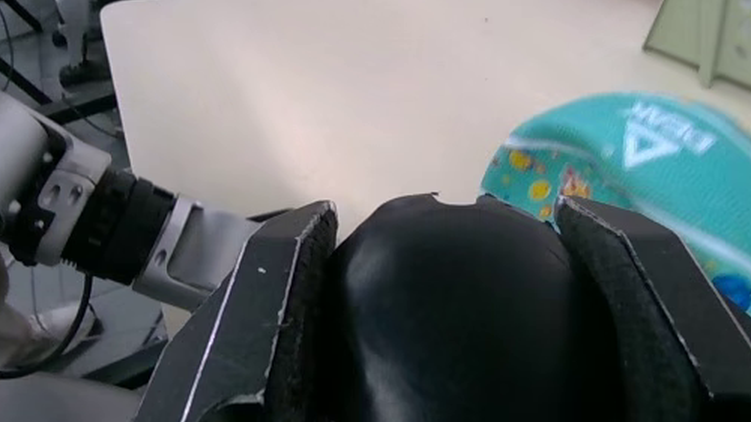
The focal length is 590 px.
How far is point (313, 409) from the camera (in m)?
0.075
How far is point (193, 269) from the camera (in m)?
0.324
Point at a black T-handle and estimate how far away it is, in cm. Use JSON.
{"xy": [457, 352], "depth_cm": 6.8}
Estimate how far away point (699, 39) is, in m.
0.557
